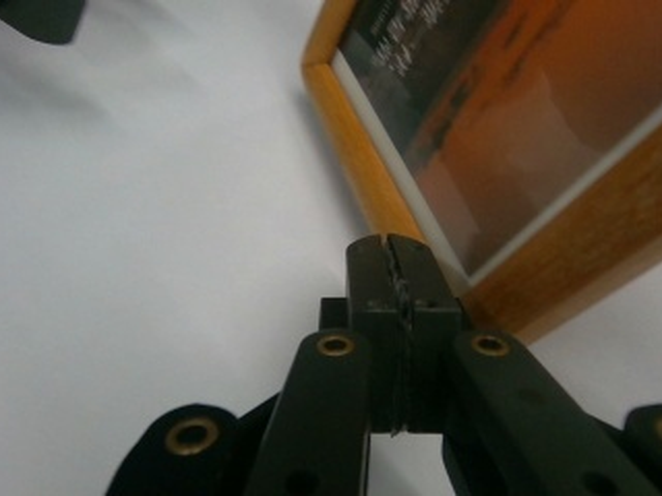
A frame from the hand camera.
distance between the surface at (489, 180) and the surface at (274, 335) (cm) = 7
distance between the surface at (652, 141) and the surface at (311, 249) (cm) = 9
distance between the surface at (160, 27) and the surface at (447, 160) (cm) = 15
